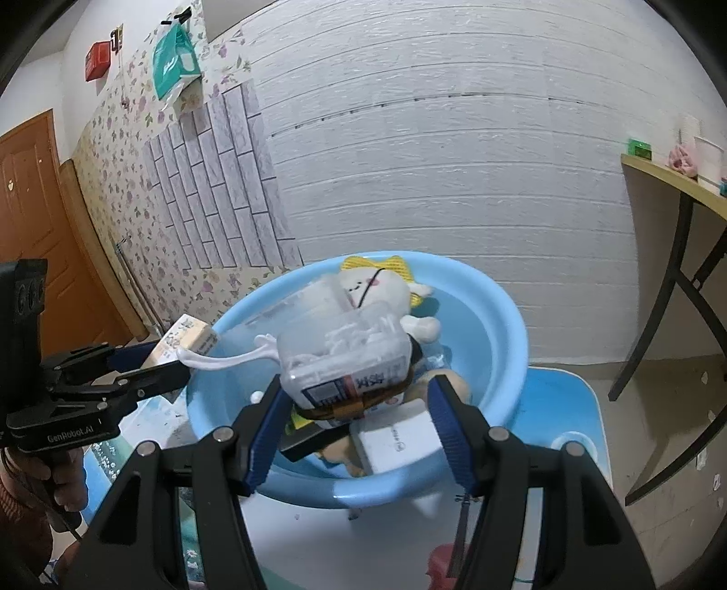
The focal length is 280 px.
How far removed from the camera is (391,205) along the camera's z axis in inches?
25.30

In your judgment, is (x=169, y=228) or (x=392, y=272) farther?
(x=169, y=228)

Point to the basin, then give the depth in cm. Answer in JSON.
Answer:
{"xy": [509, 345], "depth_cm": 15.4}

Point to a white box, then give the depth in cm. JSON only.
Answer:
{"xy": [395, 440], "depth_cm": 13.9}

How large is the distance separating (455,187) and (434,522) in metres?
0.617

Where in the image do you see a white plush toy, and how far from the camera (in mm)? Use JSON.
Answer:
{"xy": [382, 291], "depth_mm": 240}

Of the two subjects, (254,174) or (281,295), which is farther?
(254,174)

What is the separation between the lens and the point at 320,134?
0.579 m

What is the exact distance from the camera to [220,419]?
15.7 cm

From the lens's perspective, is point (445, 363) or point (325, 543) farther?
point (445, 363)

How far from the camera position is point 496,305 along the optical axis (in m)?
0.190

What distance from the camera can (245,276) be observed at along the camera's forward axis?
0.952 metres

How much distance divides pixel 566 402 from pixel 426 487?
188mm

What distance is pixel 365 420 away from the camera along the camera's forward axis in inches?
5.88

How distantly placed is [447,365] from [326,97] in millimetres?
629

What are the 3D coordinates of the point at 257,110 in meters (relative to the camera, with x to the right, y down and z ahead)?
(-0.274, -0.519, 0.572)

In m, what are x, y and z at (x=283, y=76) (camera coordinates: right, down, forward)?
(-0.191, -0.571, 0.498)

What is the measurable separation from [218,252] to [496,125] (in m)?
0.962

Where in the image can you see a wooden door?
(32,227)

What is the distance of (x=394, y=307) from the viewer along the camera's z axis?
0.238m

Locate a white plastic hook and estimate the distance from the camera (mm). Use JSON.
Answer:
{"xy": [218, 363], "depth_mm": 155}

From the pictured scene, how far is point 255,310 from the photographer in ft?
0.882
